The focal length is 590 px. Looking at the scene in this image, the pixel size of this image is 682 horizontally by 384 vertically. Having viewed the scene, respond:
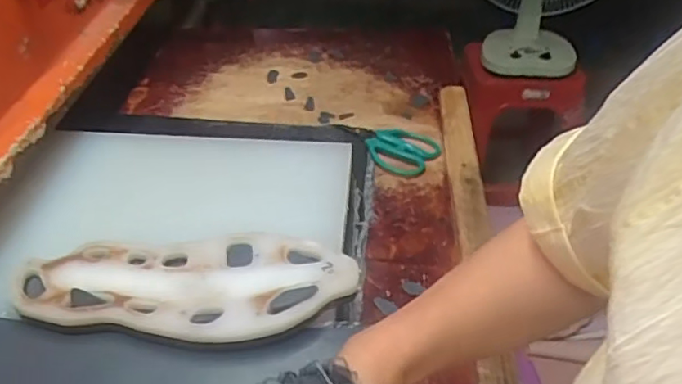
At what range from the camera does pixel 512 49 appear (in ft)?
5.400

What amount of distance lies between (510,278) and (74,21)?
2.003 ft

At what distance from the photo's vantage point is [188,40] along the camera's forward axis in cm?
101.5

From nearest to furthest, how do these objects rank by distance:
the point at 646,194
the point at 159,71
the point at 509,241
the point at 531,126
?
the point at 646,194 < the point at 509,241 < the point at 159,71 < the point at 531,126

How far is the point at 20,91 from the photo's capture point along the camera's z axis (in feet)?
1.894

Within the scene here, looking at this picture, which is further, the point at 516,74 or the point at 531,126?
the point at 531,126

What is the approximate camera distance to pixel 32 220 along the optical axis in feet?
2.359

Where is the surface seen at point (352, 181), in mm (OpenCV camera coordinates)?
(13, -13, 705)

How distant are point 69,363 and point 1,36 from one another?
33.6 centimetres

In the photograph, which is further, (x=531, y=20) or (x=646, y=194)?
(x=531, y=20)

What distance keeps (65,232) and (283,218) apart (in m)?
0.285

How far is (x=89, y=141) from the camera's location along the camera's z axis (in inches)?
27.73

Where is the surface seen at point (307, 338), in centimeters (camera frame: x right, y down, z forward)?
(-2.7, 11.9, 47.5)

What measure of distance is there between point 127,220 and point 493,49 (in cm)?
122.9

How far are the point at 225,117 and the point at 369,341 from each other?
1.809ft

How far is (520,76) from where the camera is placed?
1.598 metres

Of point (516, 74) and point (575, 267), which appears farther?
point (516, 74)

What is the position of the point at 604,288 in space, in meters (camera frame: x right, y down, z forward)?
(0.148, 0.055, 0.346)

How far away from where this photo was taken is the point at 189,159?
0.716 metres

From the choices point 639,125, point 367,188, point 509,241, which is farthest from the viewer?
point 367,188

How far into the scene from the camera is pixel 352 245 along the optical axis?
24.81 inches

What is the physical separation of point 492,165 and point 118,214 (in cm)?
155.6

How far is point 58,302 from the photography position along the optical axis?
1.519 feet
